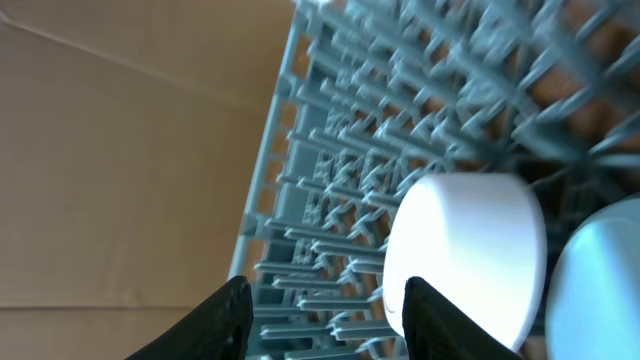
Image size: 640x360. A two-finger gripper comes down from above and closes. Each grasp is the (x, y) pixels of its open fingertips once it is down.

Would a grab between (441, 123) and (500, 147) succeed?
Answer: Yes

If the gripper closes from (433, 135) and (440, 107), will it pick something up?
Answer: No

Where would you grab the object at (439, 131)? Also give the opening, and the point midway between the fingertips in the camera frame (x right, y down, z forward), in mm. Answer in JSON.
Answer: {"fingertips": [[450, 158], [472, 120]], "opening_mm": 32, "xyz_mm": [104, -30, 243]}

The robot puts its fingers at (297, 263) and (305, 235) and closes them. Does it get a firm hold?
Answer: No

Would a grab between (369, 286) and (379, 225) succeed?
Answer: No

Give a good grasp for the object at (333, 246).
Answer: [[324, 269], [333, 217]]

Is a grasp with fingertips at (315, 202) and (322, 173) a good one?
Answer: Yes

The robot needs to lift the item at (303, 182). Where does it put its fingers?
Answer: [[320, 201], [325, 175]]

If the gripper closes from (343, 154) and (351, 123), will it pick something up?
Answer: Yes

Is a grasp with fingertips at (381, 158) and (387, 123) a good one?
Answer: No

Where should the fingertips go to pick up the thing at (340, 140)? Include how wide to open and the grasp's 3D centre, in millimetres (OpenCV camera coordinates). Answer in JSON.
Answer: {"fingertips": [[346, 160], [354, 122]], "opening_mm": 48, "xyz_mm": [34, -47, 394]}

